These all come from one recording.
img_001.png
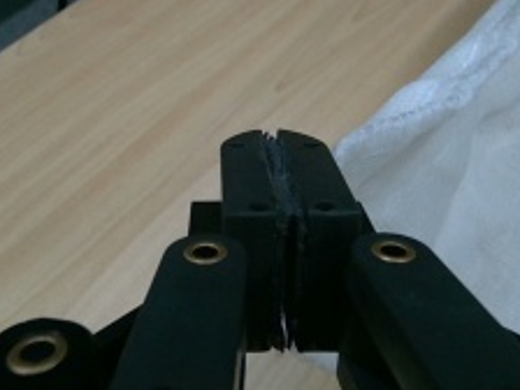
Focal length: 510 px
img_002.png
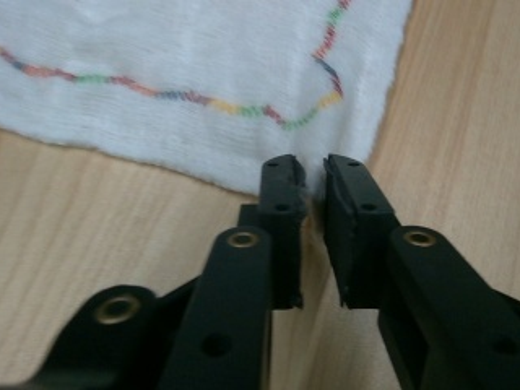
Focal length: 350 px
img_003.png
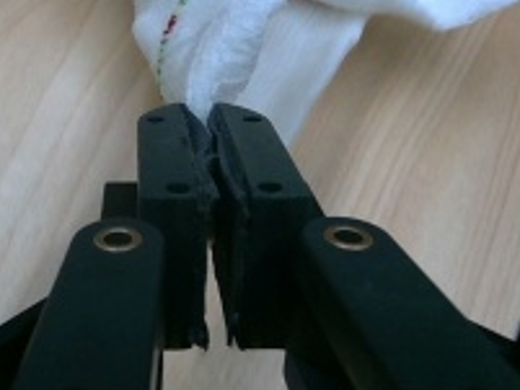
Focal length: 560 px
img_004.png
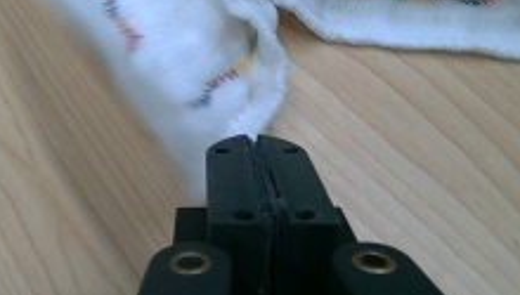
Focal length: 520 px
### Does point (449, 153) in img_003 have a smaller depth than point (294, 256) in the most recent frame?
No.

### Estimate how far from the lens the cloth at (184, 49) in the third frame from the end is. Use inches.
6.0

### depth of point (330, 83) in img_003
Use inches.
6.9

